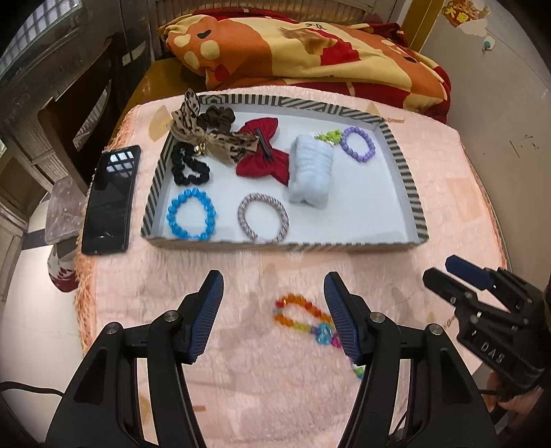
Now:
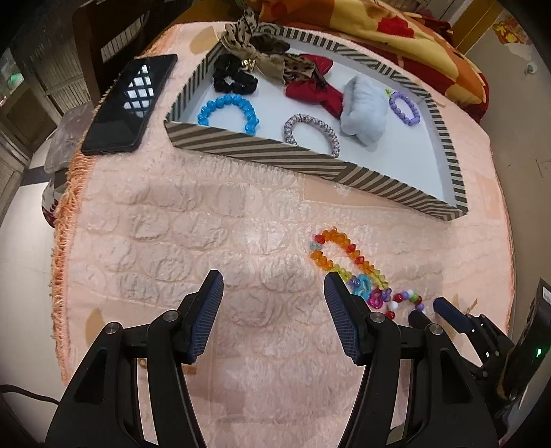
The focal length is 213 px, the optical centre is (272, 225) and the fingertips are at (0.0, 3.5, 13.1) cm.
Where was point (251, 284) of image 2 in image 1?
[232, 345]
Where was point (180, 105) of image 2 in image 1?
[150, 213]
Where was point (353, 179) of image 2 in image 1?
[303, 248]
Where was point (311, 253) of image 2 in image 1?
[274, 316]
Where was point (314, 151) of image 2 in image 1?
[263, 240]
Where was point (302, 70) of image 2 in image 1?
[248, 145]
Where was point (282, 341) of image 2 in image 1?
[263, 381]
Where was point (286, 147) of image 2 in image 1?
[240, 243]
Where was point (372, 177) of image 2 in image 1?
[317, 246]
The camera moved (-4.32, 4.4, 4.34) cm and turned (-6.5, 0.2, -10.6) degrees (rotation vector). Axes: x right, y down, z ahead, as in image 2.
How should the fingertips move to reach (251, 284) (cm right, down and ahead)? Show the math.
Match in image 1: (232, 345)
Lens distortion: too large to triangulate
Depth ≈ 15.0 cm
Right of the camera = (x − centre x) × depth / focal length = (251 − 272) × 15.0 / 213 = -1.5 cm
Down from the camera = (y − centre y) × depth / focal length = (284 − 225) × 15.0 / 213 = 4.2 cm
From the fingertips = (right, down, depth) − fingertips = (-1.5, 4.2, 15.0) − (0.0, 3.5, 13.1) = (-1.5, 0.7, 1.9) cm
Between the fingers? no
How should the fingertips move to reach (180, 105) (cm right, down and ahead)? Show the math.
Match in image 1: (150, 213)
Lens distortion: too large to triangulate
Depth ≈ 14.5 cm
Right of the camera ≈ -7.7 cm
Down from the camera ≈ -10.0 cm
From the fingertips = (right, down, depth) − fingertips = (-7.7, -10.0, 14.5) − (0.0, 3.5, 13.1) = (-7.7, -13.5, 1.4) cm
Between the fingers? no
